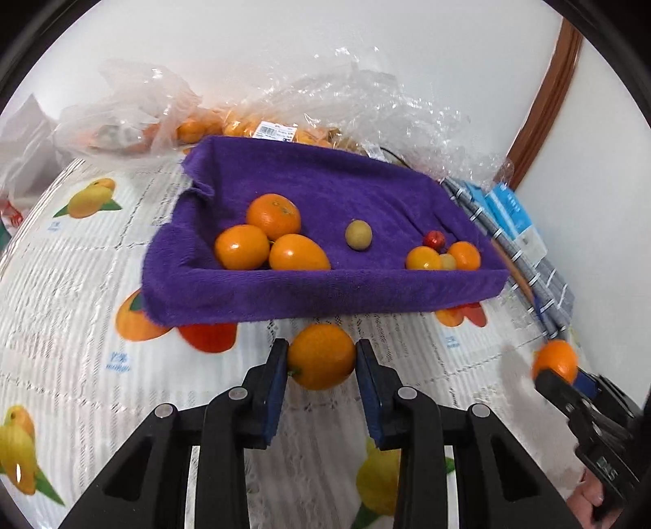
**Give me the range from the camera to the loose orange at pixel (321,356). A rough figure will do.**
0.10 m

**Is it the purple towel-lined tray at pixel (325,291) or the small green-yellow fruit at pixel (358,235) that's farther from the camera?**
the small green-yellow fruit

**Please tell me the depth of the spot at (502,109) as seen from the camera. A rough figure will do.**
0.40 m

**please estimate depth for the spot at (519,369)
A rough figure will do.**
0.19 m

